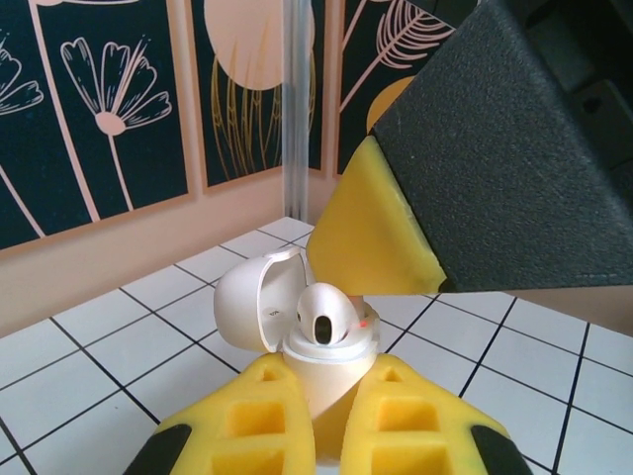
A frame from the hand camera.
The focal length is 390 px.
So how far away from us is the white earbud at pixel [324, 318] in this picture?
a) 5 cm
b) 15 cm
c) 8 cm
d) 3 cm
Answer: c)
Depth of the charging case at pixel [253, 304] from the viewer?
a) 17 cm
b) 37 cm
c) 4 cm
d) 8 cm
Answer: d)
Estimate depth: the point at [335, 316].
a) 17 cm
b) 34 cm
c) 8 cm
Answer: c)
Estimate how far from the lens the point at [53, 219] is.
a) 52 cm
b) 85 cm
Answer: a)
Compute the depth of the point at [568, 396] in camera coordinates.
a) 66 cm
b) 30 cm
c) 44 cm
d) 20 cm
Answer: c)
Pick the nearer of the point at [533, 353] and the point at [565, 91].
a) the point at [565, 91]
b) the point at [533, 353]
Answer: a)
If I'm looking through this camera, how far away is the point at [525, 86]?
a) 15 cm
b) 1 cm
c) 7 cm
d) 3 cm
Answer: c)
The point at [525, 86] to the charging case at pixel [253, 304], how far?
a) 3 cm
b) 7 cm
Answer: b)
